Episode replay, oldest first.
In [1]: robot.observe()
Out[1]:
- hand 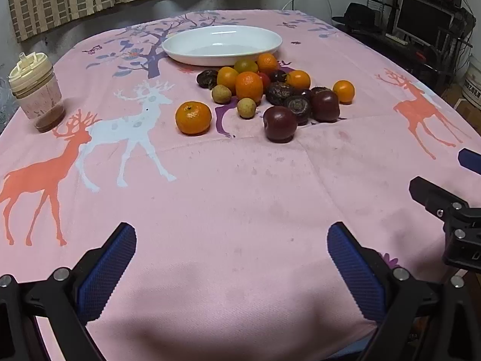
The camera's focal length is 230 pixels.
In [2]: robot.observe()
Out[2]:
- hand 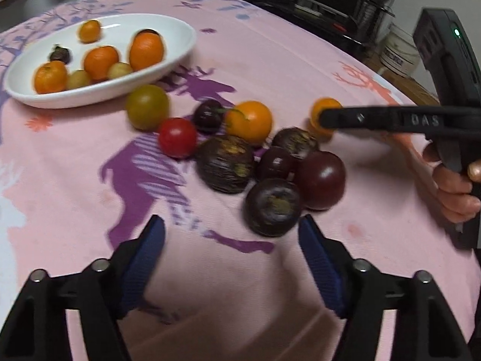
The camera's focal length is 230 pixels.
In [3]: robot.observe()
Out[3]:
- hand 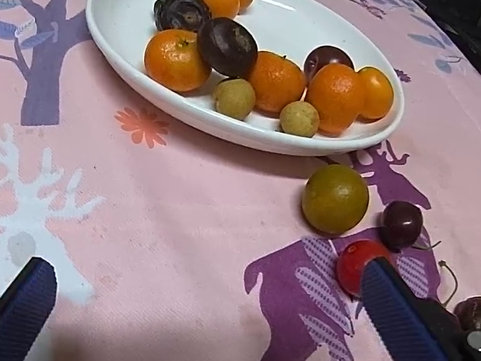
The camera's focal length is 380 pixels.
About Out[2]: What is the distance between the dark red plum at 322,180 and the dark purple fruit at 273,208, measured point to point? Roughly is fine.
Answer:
4 cm.
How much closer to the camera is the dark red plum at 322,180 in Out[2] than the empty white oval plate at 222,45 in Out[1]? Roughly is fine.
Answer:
36 cm.
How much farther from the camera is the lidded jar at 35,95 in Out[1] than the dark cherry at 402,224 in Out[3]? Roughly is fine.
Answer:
6 cm.
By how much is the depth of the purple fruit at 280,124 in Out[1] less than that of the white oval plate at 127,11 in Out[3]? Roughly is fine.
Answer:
4 cm.
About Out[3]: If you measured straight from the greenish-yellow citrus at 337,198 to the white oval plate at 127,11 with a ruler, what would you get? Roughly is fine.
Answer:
22 cm.
